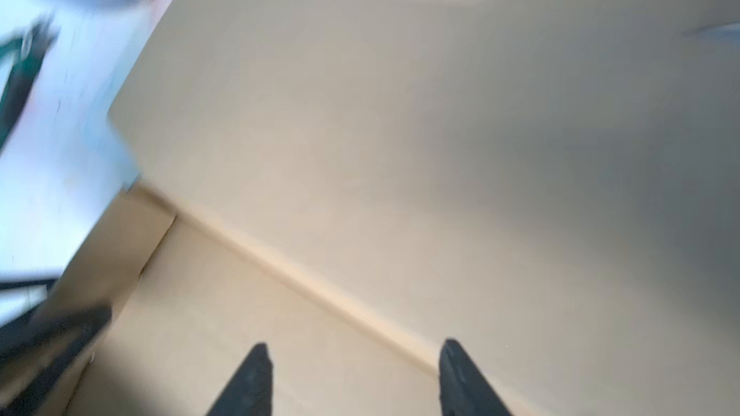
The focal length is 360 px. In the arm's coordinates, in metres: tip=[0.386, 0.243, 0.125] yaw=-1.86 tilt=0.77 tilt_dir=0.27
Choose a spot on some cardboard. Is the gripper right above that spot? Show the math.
Cardboard: at (450, 115)
Where the gripper would land: (429, 297)
Error right in the image ≈ 0.012 m
Error up in the image ≈ 0.084 m
Image right, in the arm's axes = (cos(yaw), sin(yaw)) = (cos(-1.86), sin(-1.86)) = (-0.285, -0.958)
Image up, in the arm's axes = (-sin(yaw), cos(yaw)) = (0.958, -0.285)
Move = error right * image right + error up * image up = 0.012 * (-0.285, -0.958) + 0.084 * (0.958, -0.285) = (0.077, -0.035) m
Target = tip + move = (0.386, 0.243) + (0.077, -0.035) = (0.463, 0.208) m
Distance to move = sqrt(0.077^2 + (-0.035)^2) = 0.085 m
Lined up (within 0.02 m)? 0.085 >= 0.02, so no
